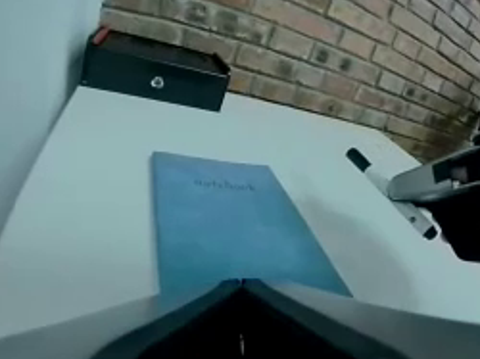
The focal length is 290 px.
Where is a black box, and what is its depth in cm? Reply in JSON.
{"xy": [121, 62], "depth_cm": 43.8}
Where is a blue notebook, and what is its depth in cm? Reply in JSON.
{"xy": [223, 219], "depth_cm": 26.3}
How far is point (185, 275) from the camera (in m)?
0.199
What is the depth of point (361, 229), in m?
0.338
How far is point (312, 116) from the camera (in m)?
0.733
